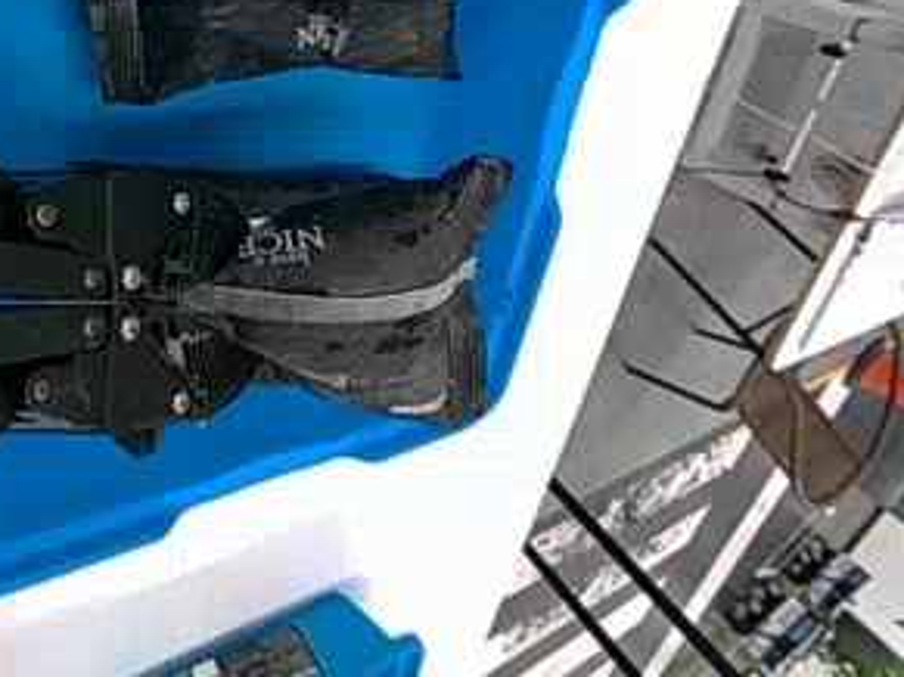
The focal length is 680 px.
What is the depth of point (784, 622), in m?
7.218
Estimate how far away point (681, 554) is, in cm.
442.1
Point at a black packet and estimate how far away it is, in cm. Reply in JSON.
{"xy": [222, 4], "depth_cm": 20.1}
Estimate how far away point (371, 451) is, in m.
0.305
